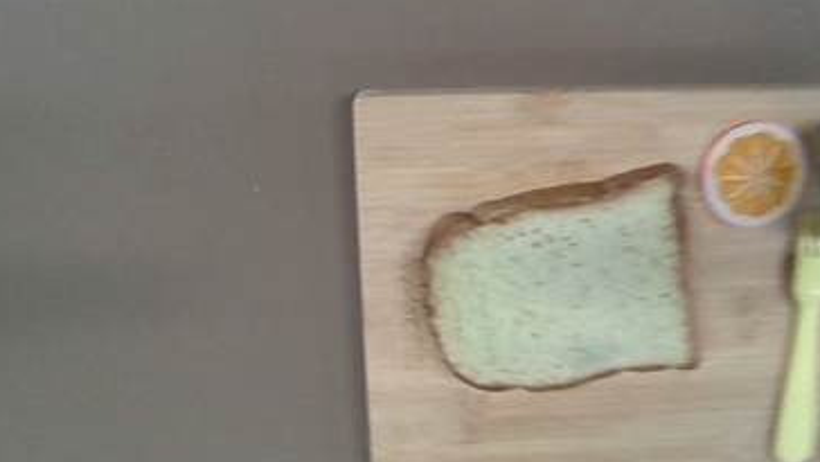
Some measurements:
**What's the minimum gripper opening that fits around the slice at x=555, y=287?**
Close to 141 mm.

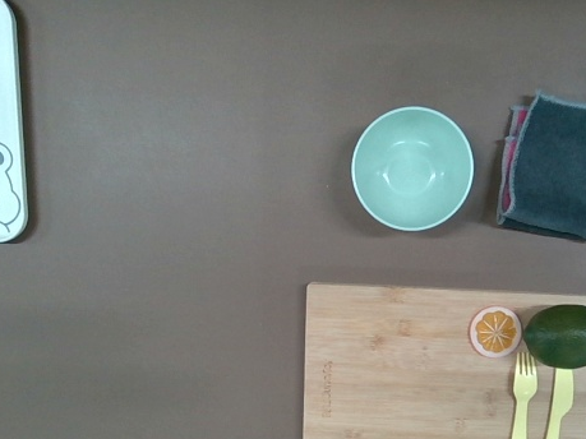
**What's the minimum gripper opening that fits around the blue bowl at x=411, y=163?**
Close to 120 mm.

